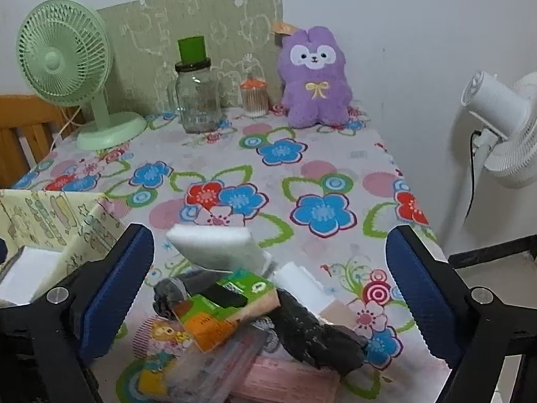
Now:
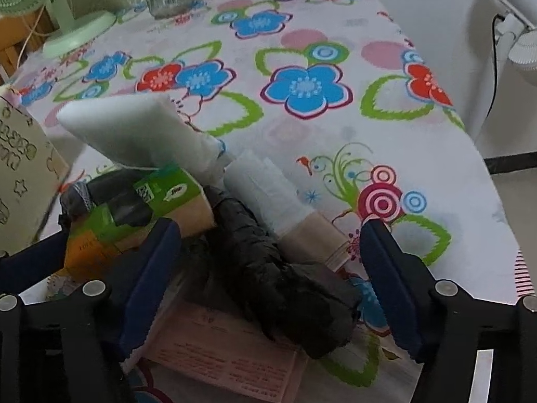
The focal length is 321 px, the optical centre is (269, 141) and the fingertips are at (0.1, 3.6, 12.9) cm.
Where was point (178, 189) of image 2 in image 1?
[259, 285]
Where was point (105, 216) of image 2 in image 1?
[207, 302]
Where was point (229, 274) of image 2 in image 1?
[290, 334]
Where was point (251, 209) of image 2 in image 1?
[296, 297]
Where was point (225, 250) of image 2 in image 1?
[287, 322]
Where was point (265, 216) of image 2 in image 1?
[305, 302]
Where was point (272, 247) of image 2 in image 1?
[316, 318]
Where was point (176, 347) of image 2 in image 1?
[253, 383]
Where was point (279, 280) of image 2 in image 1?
[323, 333]
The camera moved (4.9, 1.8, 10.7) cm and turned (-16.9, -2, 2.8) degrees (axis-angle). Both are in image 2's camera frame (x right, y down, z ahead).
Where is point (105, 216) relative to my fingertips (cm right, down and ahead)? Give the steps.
Same point in image 1: (207, 302)
Lens distortion: too large to triangulate
Depth by eye ~ 13.4 cm
Right of the camera ~ -7.7 cm
Down from the camera ~ 3.5 cm
From the fingertips = (right, down, depth) - fingertips = (-7.7, 3.5, 13.4) - (0.1, 3.6, 12.9) = (-7.8, -0.1, 0.5) cm
Between the fingers? no
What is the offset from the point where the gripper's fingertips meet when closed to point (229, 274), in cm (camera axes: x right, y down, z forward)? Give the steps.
Same point in image 1: (290, 334)
Lens distortion: too large to triangulate
Depth by eye ~ 13.7 cm
Right of the camera ~ -1.8 cm
Down from the camera ~ 6.1 cm
From the fingertips = (right, down, depth) - fingertips = (-1.8, 6.1, 13.7) - (0.1, 3.6, 12.9) = (-1.9, 2.5, 0.8) cm
Between the fingers? no
